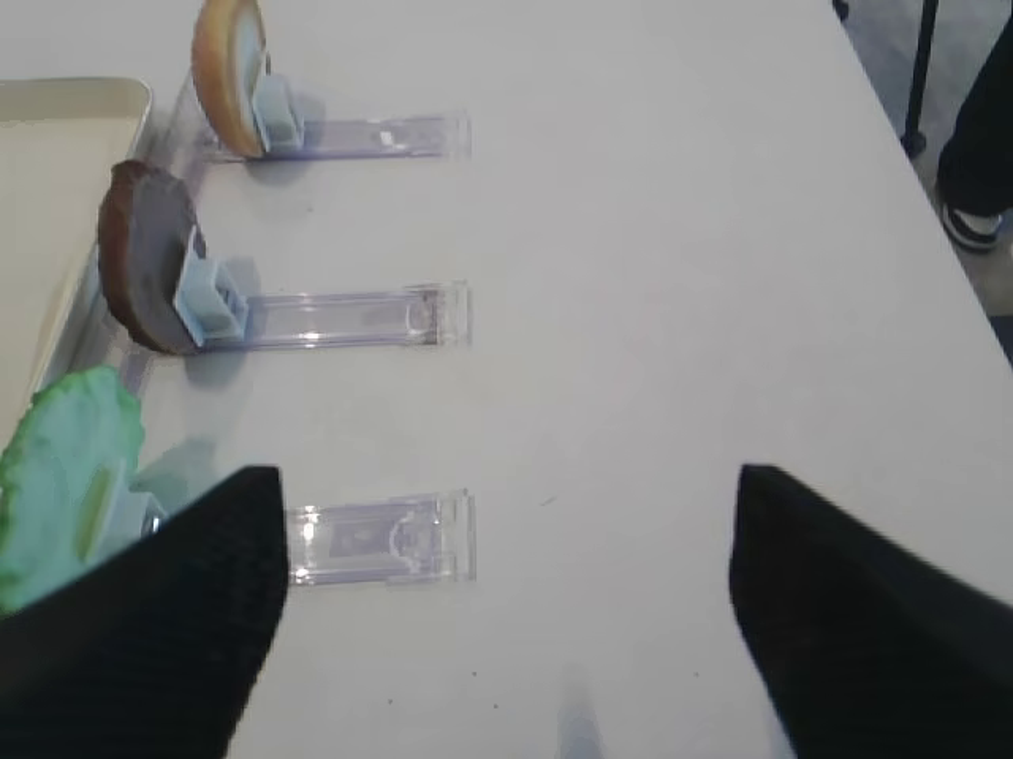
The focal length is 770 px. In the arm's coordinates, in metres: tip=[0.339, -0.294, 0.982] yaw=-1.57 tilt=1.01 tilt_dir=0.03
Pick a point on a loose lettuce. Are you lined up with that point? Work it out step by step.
Loose lettuce: pixel (64, 476)
Spot straight below the gripper: (523, 750)
Offset right in the image ≈ -0.161 m
Offset up in the image ≈ 0.075 m
Image right, in the arm's axes = (cos(yaw), sin(yaw)) = (cos(-1.57), sin(-1.57)) = (0.001, -1.000)
Image up, in the arm's axes = (-sin(yaw), cos(yaw)) = (1.000, 0.001)
Move = offset right · image right + offset up · image up = -0.161 · (0.001, -1.000) + 0.075 · (1.000, 0.001) = (0.075, 0.161) m
Target = tip + move = (0.339, -0.294) + (0.075, 0.161) = (0.414, -0.133) m
Distance to move = √(0.075² + 0.161²) = 0.178 m
Lined up (within 0.02 m)? 0.178 ≥ 0.02, so no
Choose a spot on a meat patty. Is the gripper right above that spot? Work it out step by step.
Meat patty: pixel (144, 255)
Spot straight below the gripper: (523, 750)
Offset right in the image ≈ -0.166 m
Offset up in the image ≈ 0.186 m
Image right, in the arm's axes = (cos(yaw), sin(yaw)) = (cos(-1.57), sin(-1.57)) = (0.001, -1.000)
Image up, in the arm's axes = (-sin(yaw), cos(yaw)) = (1.000, 0.001)
Move = offset right · image right + offset up · image up = -0.166 · (0.001, -1.000) + 0.186 · (1.000, 0.001) = (0.186, 0.166) m
Target = tip + move = (0.339, -0.294) + (0.186, 0.166) = (0.525, -0.128) m
Distance to move = √(0.186² + 0.166²) = 0.249 m
Lined up (within 0.02 m)? 0.249 ≥ 0.02, so no
